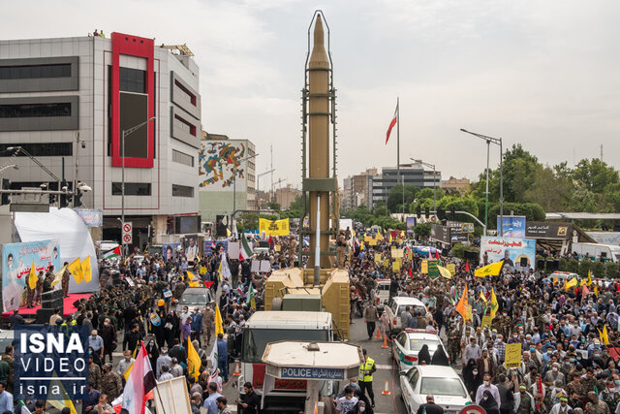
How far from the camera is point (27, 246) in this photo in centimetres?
2159

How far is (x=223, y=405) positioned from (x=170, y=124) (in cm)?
5073

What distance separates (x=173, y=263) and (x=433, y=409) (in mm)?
28033

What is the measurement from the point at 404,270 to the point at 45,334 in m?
29.0

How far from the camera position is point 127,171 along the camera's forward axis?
5416 centimetres

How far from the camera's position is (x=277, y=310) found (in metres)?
15.1

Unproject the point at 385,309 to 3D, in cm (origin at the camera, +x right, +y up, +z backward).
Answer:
(286, -391, -2255)

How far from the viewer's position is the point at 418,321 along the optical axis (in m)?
18.7

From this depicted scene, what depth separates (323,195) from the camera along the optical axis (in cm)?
2297

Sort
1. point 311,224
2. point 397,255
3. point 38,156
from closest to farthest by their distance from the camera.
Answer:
point 311,224 → point 397,255 → point 38,156

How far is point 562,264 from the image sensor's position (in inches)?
1425

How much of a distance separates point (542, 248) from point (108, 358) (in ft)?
118

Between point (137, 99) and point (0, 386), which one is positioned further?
point (137, 99)

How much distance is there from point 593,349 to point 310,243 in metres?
11.0

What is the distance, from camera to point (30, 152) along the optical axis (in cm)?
5312

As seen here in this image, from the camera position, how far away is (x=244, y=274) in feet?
107

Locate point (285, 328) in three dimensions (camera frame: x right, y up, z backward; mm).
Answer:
(-513, -2515, -12305)

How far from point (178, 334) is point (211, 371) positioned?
5381 millimetres

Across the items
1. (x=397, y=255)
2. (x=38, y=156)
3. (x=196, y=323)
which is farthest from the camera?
(x=38, y=156)

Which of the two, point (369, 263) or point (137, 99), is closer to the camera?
point (369, 263)

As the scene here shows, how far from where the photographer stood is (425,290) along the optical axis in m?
25.3

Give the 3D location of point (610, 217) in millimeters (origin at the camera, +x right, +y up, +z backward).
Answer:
(34398, -1219, -67750)

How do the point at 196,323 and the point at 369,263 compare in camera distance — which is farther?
the point at 369,263
